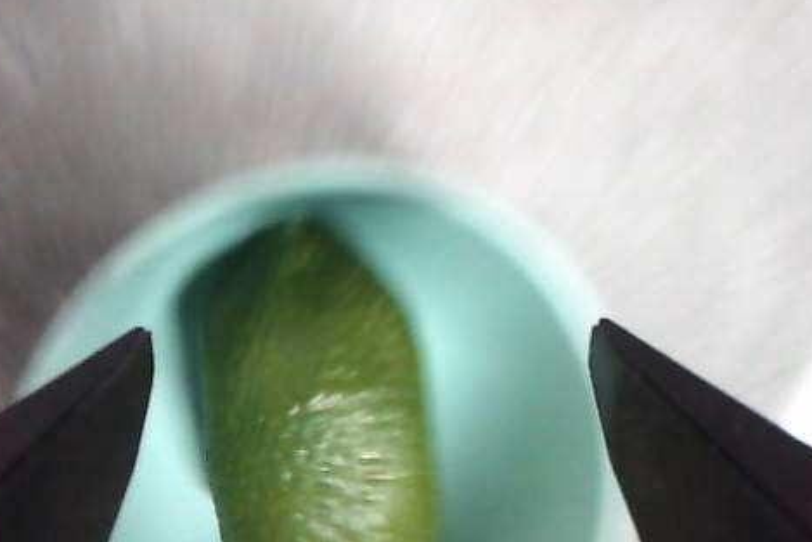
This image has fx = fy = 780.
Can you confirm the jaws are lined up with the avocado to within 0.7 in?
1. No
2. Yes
1
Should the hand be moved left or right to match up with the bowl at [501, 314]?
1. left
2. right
2
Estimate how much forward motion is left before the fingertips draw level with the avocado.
1 in
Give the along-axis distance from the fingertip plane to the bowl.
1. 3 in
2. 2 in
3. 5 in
2
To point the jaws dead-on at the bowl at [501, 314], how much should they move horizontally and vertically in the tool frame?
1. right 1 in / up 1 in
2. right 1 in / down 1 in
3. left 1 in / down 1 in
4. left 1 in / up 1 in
2
